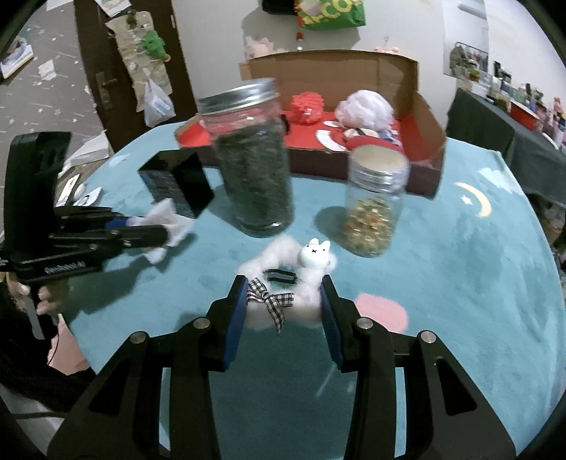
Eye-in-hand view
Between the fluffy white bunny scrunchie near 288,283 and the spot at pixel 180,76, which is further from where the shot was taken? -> The spot at pixel 180,76, it's more distant.
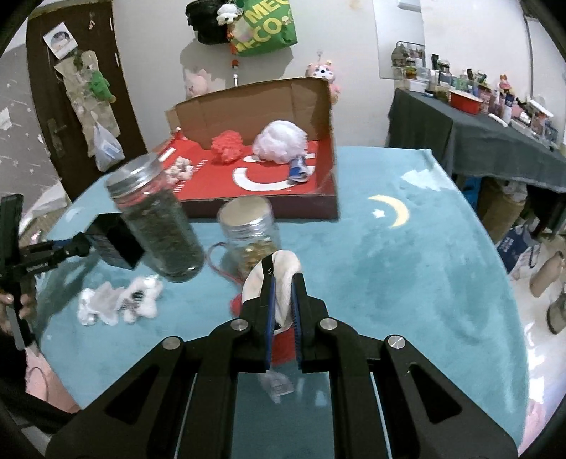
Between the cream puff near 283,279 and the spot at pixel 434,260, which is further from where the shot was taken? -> The spot at pixel 434,260, it's more distant.
